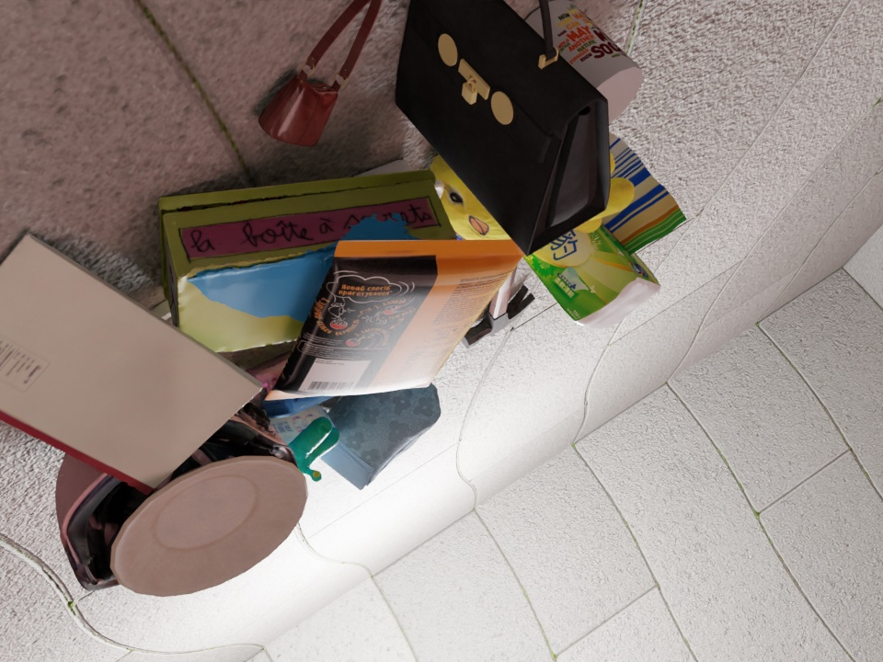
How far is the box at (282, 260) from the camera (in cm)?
67.5
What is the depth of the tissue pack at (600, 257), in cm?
85.3
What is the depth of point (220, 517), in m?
0.761
